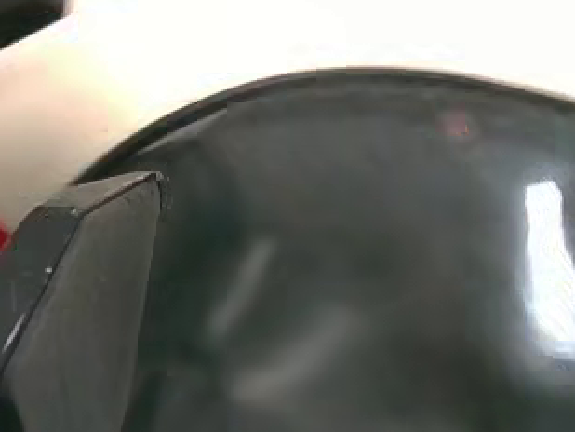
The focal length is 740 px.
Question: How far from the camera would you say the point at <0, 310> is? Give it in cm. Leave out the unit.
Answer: 6.6

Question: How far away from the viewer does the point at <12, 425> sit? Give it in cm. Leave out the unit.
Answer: 6.4

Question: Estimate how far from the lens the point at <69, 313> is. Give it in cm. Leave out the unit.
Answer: 7.2

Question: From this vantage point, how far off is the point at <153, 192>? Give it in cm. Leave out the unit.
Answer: 10.5

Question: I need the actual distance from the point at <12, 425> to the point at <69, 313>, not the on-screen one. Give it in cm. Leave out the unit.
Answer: 1.1

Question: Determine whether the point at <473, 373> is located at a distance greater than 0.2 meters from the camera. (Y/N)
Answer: N

